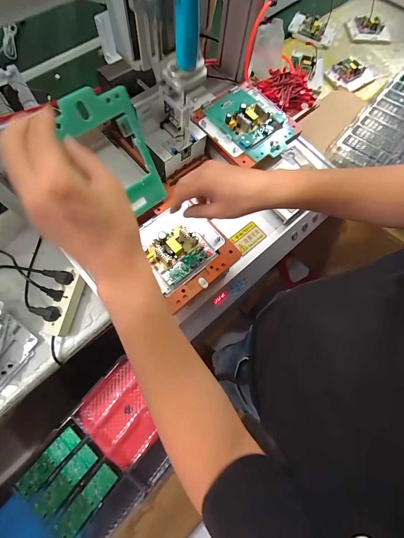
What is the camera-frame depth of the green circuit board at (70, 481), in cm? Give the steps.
Edges: (91, 449), (39, 514)
True size across the line of sight ≈ 25.7 cm
Size in pixels = √((91 - 39)² + (514 - 449)²) = 83 px
Focal length ≈ 240 px
Distance from the camera = focal length · true size / size in pixels = 240 · 25.7 / 83 = 74.3 cm
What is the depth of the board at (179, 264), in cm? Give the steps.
Edges: (153, 273), (200, 234)
True size across the line of sight ≈ 11.3 cm
Size in pixels = √((200 - 153)² + (273 - 234)²) = 61 px
Distance from the camera = focal length · true size / size in pixels = 240 · 11.3 / 61 = 44.5 cm
